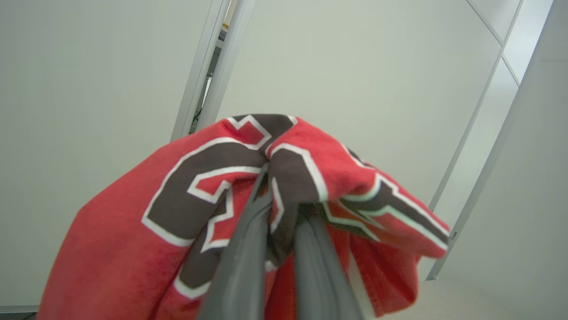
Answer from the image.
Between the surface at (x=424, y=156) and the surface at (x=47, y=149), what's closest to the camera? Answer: surface at (x=47, y=149)
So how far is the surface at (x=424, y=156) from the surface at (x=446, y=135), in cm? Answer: 14.9
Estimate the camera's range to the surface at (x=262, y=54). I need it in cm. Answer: 48.3
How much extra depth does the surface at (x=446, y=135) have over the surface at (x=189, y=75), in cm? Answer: 47.4
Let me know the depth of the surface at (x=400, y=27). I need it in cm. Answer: 61.4
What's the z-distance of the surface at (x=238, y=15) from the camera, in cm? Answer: 44.0
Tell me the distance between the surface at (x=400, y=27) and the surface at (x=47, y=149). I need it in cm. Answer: 88.3
